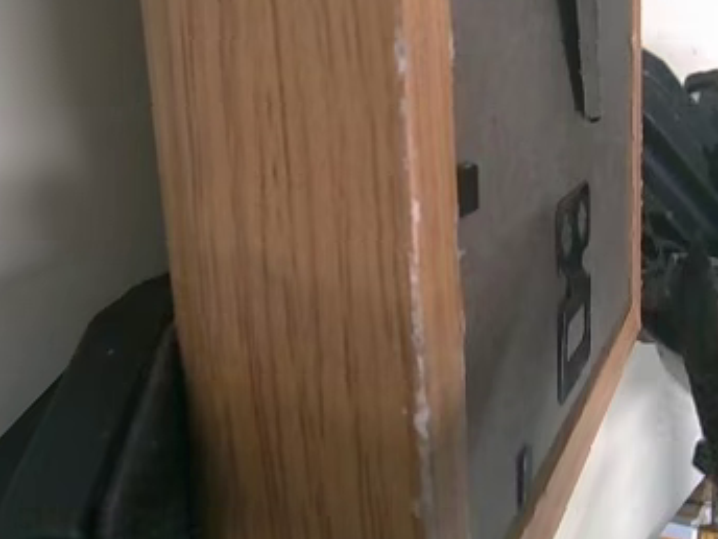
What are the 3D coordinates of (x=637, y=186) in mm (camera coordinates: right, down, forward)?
(64, -19, 185)

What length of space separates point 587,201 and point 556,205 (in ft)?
0.073

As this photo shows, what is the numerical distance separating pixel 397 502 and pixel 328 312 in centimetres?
1.7

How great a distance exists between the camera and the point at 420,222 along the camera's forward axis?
0.211 feet

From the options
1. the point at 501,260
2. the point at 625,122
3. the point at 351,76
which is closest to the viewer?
the point at 351,76

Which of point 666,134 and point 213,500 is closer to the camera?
point 213,500

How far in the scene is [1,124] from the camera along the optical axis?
7.9cm

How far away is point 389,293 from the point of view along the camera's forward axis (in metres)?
0.065

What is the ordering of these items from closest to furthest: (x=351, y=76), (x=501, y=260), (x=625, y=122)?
1. (x=351, y=76)
2. (x=501, y=260)
3. (x=625, y=122)

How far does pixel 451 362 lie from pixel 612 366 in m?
0.113

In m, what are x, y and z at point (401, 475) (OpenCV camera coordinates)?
(0.004, 0.017, 0.068)

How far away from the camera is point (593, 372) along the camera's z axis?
15.4 centimetres

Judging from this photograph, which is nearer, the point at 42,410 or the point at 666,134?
the point at 42,410

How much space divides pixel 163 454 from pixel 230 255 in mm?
18

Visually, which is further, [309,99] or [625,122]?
[625,122]

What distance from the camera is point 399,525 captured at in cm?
7.0

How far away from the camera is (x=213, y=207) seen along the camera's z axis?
0.072 meters

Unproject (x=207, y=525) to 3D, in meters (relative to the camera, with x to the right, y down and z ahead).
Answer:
(-0.014, 0.024, 0.080)

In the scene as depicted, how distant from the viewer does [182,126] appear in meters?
0.073

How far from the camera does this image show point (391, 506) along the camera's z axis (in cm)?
6.9

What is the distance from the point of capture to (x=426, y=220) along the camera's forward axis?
0.214 ft

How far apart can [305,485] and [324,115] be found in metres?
0.032

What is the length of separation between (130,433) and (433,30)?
41 mm
